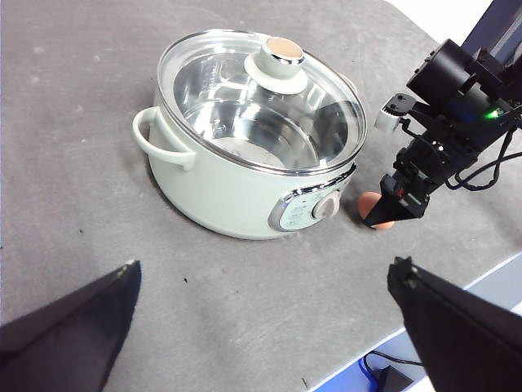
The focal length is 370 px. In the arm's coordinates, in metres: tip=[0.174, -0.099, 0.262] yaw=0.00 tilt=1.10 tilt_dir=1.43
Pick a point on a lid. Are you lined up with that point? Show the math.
Lid: at (256, 122)
Where the gripper would land, going straight down: below the image
Gap right in the image: about 0.039 m
Gap up in the image: about 0.359 m
Image right, in the arm's axes = (cos(yaw), sin(yaw)) = (cos(0.00), sin(0.00)) = (1.000, 0.000)
Image up, in the arm's axes = (-sin(yaw), cos(yaw)) = (0.000, 1.000)
Move = gap right * image right + gap up * image up = 0.039 * (1.000, 0.000) + 0.359 * (0.000, 1.000) = (0.039, 0.359) m
Goal = tip + move = (0.174, -0.099) + (0.039, 0.359) = (0.213, 0.260) m
Distance to move = sqrt(0.039^2 + 0.359^2) = 0.361 m
Lined up (within 0.02 m)? 0.361 >= 0.02, so no
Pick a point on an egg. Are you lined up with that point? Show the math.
Egg: at (369, 199)
Where the gripper would land, going straight down: below the image
Gap right in the image: about 0.205 m
Gap up in the image: about 0.266 m
Image right, in the arm's axes = (cos(yaw), sin(yaw)) = (cos(0.00), sin(0.00)) = (1.000, 0.000)
Image up, in the arm's axes = (-sin(yaw), cos(yaw)) = (0.000, 1.000)
Move = gap right * image right + gap up * image up = 0.205 * (1.000, 0.000) + 0.266 * (0.000, 1.000) = (0.205, 0.266) m
Goal = tip + move = (0.174, -0.099) + (0.205, 0.266) = (0.379, 0.167) m
Distance to move = sqrt(0.205^2 + 0.266^2) = 0.336 m
Lined up (within 0.02 m)? 0.336 >= 0.02, so no
